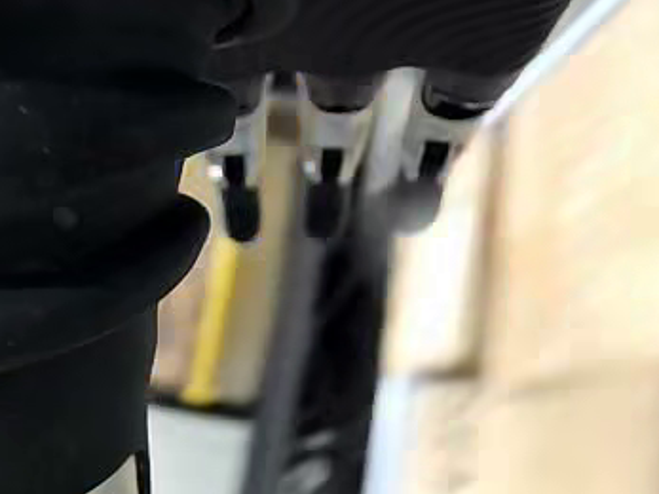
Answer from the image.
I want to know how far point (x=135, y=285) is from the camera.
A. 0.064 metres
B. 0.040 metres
A. 0.064 metres
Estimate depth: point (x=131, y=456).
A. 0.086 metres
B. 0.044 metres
A. 0.086 metres
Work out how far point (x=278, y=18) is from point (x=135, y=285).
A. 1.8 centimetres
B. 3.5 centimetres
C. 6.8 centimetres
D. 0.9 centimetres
B. 3.5 centimetres
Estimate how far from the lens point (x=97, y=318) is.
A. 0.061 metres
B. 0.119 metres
A. 0.061 metres
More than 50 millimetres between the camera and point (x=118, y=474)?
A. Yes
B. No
A. Yes
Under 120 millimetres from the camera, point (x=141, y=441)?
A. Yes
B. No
A. Yes
